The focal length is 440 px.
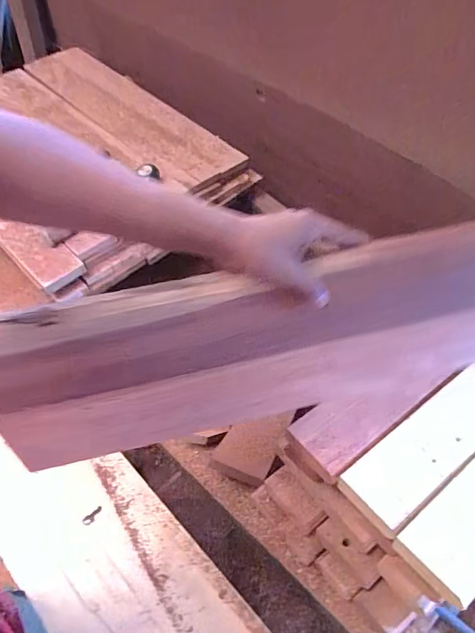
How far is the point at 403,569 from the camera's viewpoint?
565 millimetres

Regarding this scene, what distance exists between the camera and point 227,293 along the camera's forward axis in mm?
445

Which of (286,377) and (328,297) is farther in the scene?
(286,377)

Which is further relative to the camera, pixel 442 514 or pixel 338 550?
pixel 338 550

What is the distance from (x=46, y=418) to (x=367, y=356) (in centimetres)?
38.9

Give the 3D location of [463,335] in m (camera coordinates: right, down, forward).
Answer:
(0.298, 0.026, 0.559)

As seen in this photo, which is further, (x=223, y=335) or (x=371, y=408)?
(x=371, y=408)

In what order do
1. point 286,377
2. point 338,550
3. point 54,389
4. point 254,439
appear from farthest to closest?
point 254,439 > point 338,550 > point 286,377 > point 54,389

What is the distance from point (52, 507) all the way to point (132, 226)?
51.3 cm

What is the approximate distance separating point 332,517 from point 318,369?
0.29 meters

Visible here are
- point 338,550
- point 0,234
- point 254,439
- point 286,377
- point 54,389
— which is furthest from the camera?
point 0,234

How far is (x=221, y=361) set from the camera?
495 millimetres

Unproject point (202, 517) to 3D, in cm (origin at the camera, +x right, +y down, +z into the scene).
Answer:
(-9.3, 53.9, 112.0)

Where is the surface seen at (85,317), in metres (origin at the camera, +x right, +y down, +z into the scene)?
(-0.143, 0.002, 0.426)

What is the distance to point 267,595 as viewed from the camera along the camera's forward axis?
3.367ft

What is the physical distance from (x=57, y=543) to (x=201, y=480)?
0.29 m

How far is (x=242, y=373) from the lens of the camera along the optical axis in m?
0.52

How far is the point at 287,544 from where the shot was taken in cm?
70.8

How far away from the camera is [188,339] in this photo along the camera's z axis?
46.9 cm

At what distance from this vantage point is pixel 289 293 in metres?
0.46

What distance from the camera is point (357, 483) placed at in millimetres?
614

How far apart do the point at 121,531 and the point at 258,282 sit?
471 mm

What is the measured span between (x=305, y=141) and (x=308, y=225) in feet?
4.19
